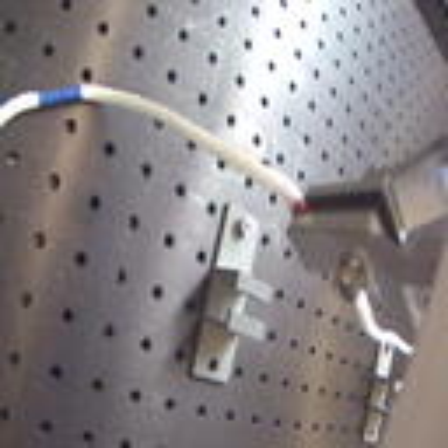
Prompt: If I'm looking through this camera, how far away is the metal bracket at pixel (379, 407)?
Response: 0.357m

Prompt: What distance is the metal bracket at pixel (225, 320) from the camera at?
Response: 0.215m

